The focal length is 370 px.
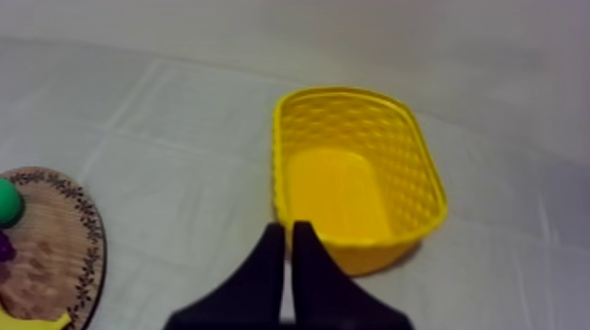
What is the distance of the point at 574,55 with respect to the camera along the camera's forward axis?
447 millimetres

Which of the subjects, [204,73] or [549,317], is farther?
[204,73]

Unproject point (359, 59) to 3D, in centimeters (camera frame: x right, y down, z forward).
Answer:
(10.1, -16.7, 55.9)

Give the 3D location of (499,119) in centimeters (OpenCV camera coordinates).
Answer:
(35.0, -8.0, 56.2)

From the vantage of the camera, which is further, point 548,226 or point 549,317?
point 548,226

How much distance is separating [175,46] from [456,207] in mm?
530

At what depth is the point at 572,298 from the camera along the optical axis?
0.40 metres

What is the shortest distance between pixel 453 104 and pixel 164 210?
0.47m

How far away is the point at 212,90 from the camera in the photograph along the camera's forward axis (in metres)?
0.57

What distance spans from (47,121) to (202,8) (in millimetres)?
320

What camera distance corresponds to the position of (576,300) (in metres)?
0.39

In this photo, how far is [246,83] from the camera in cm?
59.0

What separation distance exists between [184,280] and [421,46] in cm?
46.1

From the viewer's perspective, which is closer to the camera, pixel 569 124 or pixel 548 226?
pixel 548 226

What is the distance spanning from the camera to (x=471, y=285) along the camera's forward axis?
1.329ft

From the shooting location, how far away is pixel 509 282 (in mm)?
410

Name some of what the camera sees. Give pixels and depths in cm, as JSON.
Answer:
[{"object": "banana", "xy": [15, 320], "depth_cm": 28.3}, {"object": "board", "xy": [50, 243], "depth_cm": 38.3}]

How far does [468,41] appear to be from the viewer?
492 millimetres
